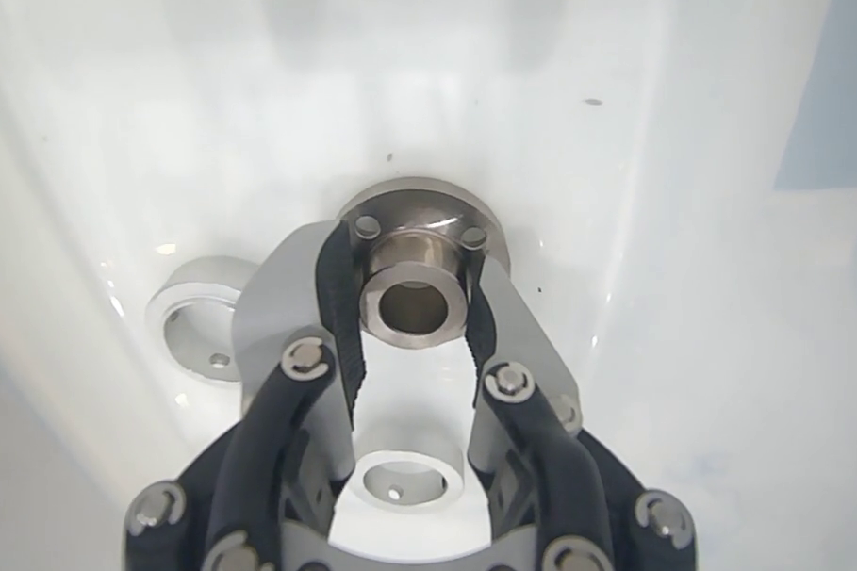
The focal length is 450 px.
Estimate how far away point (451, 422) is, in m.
0.179
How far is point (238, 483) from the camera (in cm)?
6.9
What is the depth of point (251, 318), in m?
0.099
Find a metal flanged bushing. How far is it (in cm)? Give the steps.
Pixel: (416, 232)
Endpoints: (412, 179), (446, 341)
Apparent size = √((446 - 412)² + (341 - 179)²) = 166 px
Real size ≈ 4.8 cm
Distance = focal length · real size / apparent size = 450 · 4.8 / 166 = 13.0 cm
